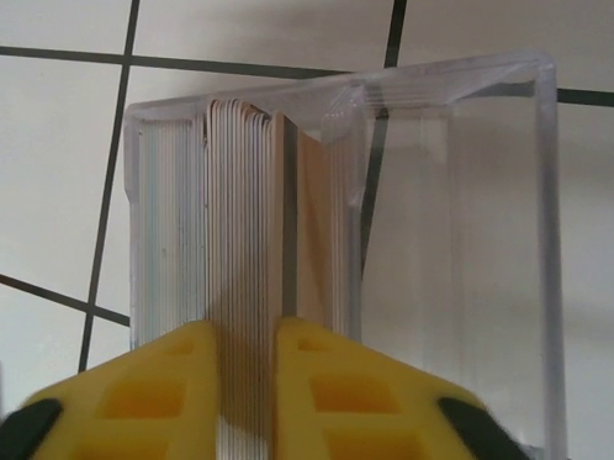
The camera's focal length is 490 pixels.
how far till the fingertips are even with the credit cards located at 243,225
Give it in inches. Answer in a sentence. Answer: The gripper's remaining advance to be level with the credit cards located at 243,225 is 0.5 inches.
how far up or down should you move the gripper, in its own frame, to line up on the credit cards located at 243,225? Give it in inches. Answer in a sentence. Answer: For the arm to point straight at the credit cards located at 243,225, its up/down shift in the end effector's frame is 0.8 inches up.
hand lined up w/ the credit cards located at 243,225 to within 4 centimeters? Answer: yep
